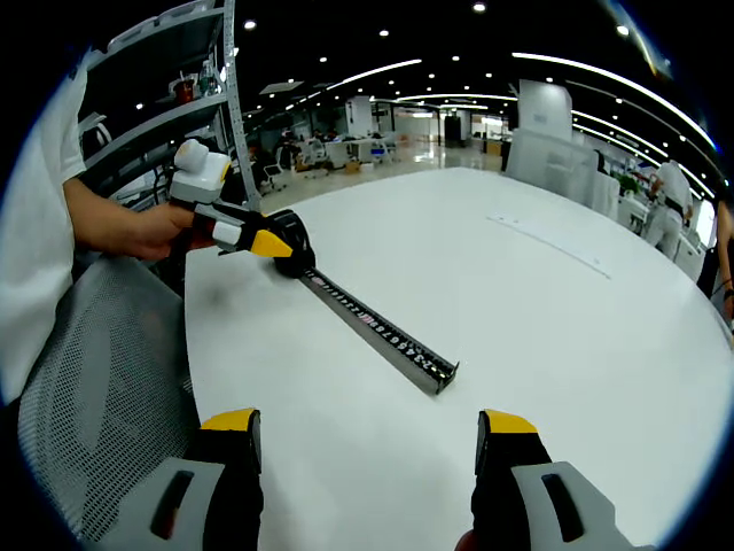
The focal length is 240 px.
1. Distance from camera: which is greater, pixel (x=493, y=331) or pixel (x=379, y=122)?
pixel (x=379, y=122)
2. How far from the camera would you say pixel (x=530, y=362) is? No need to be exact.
19cm
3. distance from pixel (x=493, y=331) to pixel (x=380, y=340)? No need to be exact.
12cm
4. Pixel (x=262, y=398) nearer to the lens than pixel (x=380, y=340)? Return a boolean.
true
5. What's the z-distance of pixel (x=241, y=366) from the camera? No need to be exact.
21cm
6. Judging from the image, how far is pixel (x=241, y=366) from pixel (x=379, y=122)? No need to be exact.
605cm
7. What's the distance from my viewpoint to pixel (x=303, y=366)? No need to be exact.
21cm
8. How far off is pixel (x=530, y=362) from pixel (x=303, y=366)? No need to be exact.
21cm
